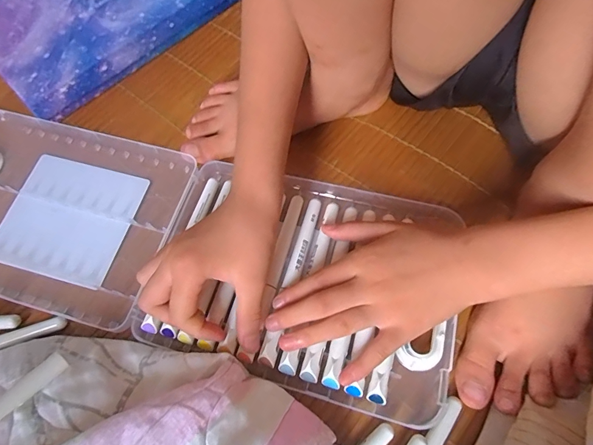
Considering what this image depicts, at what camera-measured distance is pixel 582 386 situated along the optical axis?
233mm

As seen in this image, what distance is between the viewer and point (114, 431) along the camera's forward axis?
0.186 m

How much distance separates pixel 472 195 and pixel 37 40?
1.353ft

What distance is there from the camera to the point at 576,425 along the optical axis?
21.7 cm

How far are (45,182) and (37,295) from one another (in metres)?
0.104

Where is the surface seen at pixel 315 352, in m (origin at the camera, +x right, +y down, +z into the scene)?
(0.012, 0.085, 0.240)

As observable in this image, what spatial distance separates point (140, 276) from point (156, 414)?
0.091 metres

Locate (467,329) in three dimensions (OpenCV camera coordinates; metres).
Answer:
(0.118, 0.075, 0.263)

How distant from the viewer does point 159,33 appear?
1.179 ft

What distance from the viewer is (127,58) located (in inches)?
13.87

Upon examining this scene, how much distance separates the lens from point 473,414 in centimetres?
25.0

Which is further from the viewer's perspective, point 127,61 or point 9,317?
point 127,61

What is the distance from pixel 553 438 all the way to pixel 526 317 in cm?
6.9

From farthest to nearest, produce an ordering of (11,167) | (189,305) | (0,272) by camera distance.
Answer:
(11,167) > (0,272) > (189,305)

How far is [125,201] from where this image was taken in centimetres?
31.2

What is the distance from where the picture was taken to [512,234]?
220 mm

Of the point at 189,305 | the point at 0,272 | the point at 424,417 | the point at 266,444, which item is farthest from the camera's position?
the point at 0,272

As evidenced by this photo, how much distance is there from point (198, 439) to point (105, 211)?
0.680ft

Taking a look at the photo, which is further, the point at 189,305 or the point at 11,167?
the point at 11,167

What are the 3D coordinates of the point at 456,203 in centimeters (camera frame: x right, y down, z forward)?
(12.9, -1.5, 31.2)

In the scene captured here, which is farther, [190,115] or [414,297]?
[190,115]

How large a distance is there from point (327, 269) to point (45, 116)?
29.6 cm

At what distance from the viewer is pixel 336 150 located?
1.125 feet
